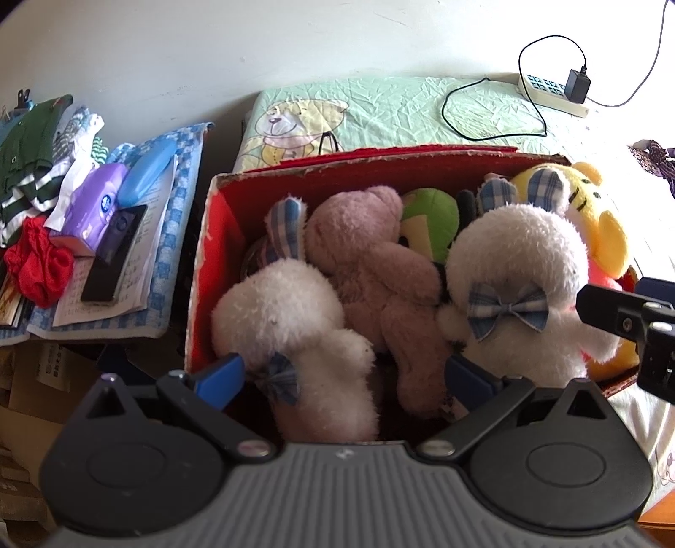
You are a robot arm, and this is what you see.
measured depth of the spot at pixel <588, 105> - 442 mm
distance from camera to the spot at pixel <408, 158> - 210 mm
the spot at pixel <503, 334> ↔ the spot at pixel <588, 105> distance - 672 mm
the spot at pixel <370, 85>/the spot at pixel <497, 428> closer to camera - The spot at pixel <497, 428>
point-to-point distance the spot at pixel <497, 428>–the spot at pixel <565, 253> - 95 mm
